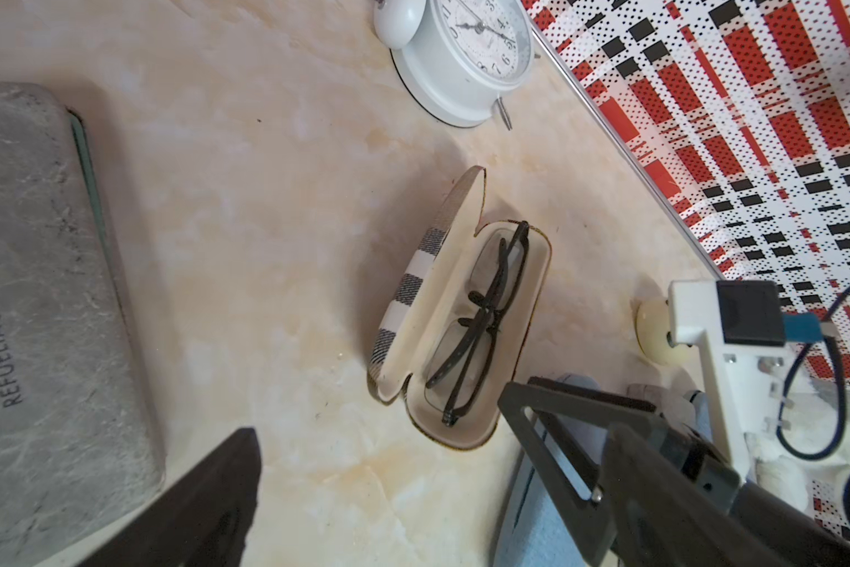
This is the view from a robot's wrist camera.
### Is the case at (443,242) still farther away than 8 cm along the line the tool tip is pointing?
Yes.

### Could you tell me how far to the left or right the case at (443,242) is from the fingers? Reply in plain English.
Taken left-right from the claw, the case at (443,242) is located 0.9 cm right.

